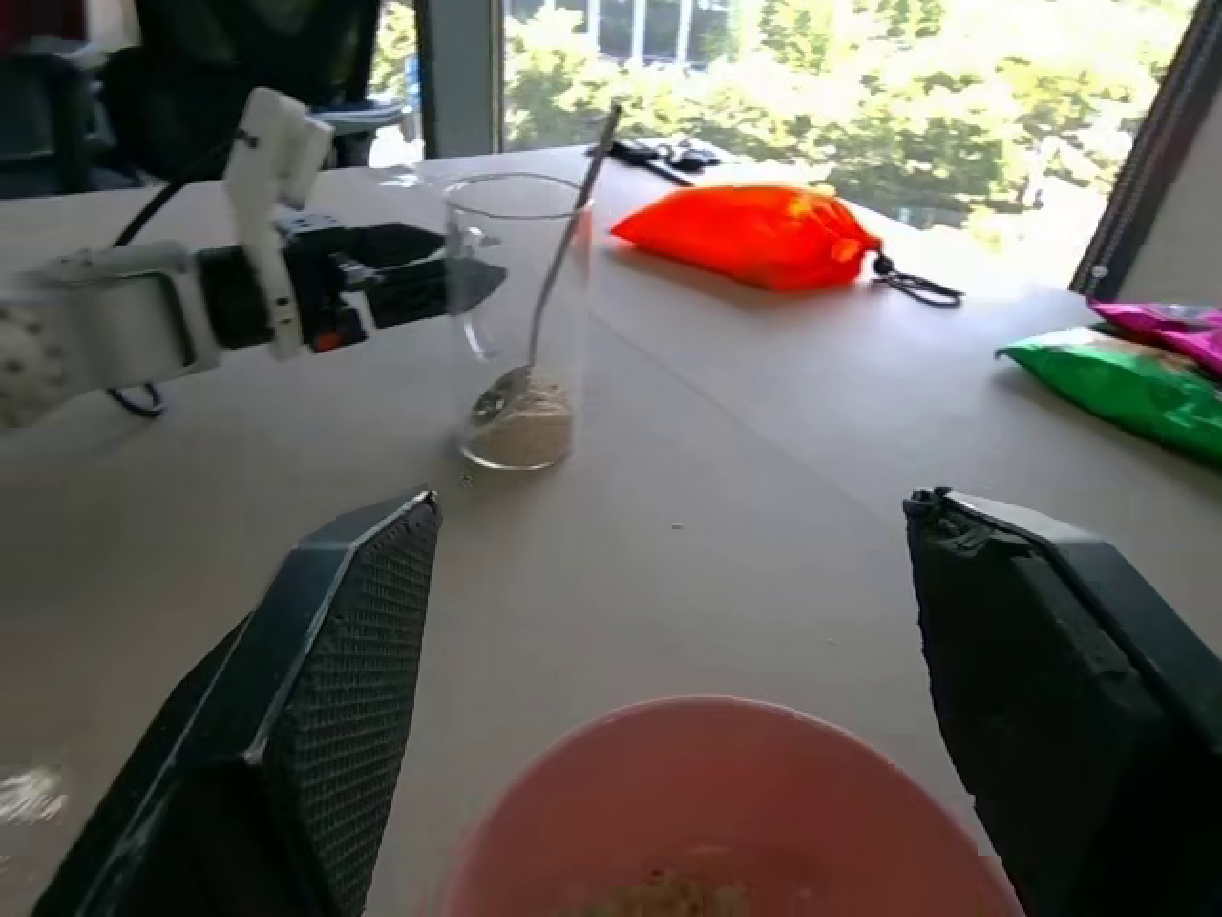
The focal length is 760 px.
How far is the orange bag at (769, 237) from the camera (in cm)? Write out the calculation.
Actual span ≈ 20.2 cm
Endpoints: (621, 237), (877, 237)
Apparent span = 877 - 621 = 256 px
Depth = focal length · actual span / apparent span = 760 · 20.2 / 256 = 60.0 cm
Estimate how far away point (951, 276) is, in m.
0.64
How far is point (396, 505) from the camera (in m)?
0.09
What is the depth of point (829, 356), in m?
0.51
